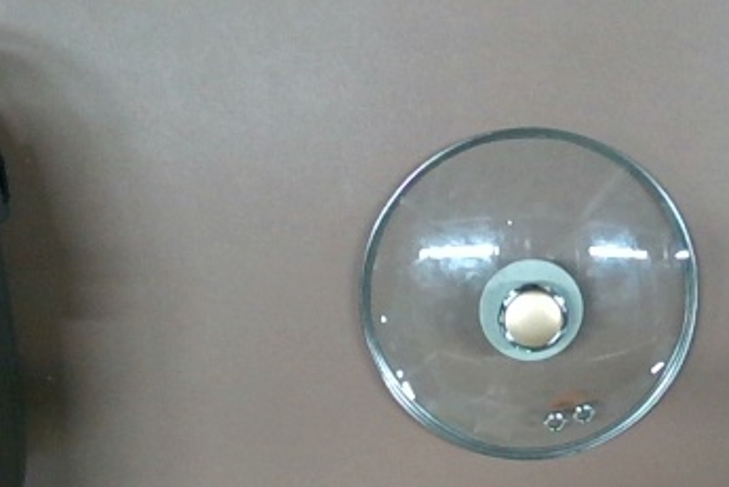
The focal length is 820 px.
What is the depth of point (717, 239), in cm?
57.9
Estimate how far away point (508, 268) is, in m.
0.555
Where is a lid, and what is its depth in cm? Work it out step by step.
Pixel: (532, 268)
Edges: (363, 294), (698, 294)
Apparent span = 698 - 363 = 335 px
True span ≈ 24.0 cm
Distance = focal length · true span / apparent span = 820 · 24.0 / 335 = 58.7 cm
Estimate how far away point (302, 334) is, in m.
0.598
